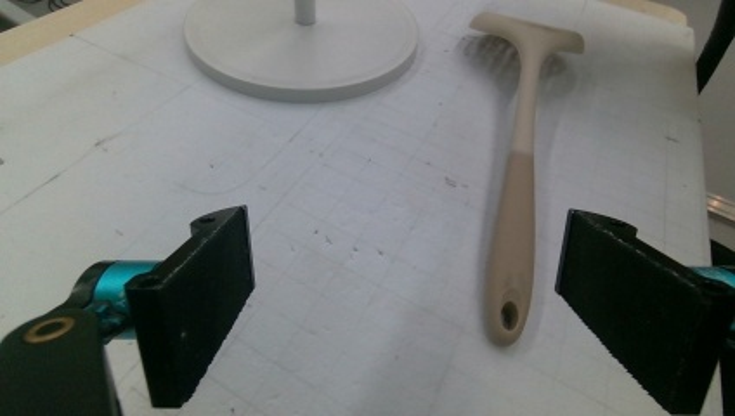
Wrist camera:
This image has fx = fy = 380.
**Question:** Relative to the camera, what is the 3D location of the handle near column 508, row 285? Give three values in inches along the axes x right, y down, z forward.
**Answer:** (2.9, 1.6, 7.6)

